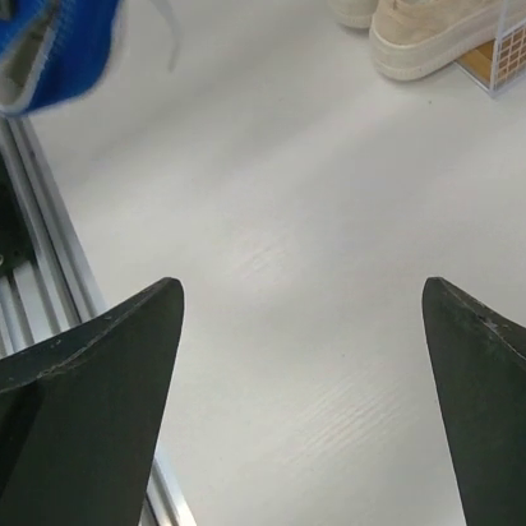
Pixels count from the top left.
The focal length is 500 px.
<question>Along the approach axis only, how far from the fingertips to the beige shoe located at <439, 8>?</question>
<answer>374 mm</answer>
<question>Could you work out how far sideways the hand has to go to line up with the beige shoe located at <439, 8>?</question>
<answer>right by 123 mm</answer>
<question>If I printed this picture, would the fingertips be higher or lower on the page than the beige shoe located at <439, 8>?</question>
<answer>lower</answer>
